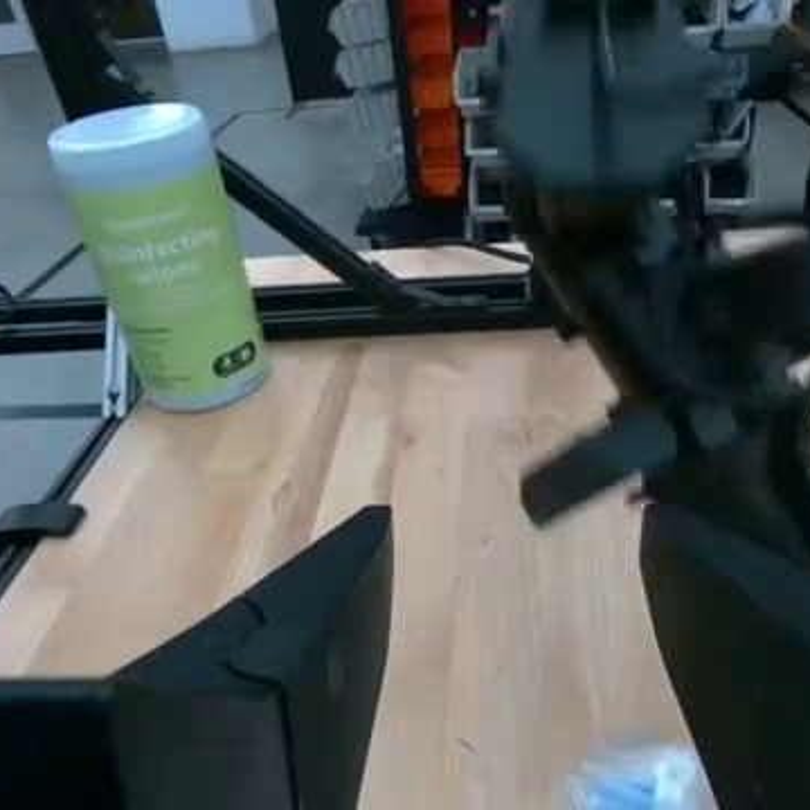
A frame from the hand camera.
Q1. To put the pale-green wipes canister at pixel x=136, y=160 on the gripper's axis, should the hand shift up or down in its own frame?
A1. up

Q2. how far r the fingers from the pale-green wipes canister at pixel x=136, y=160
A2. 44.8 cm

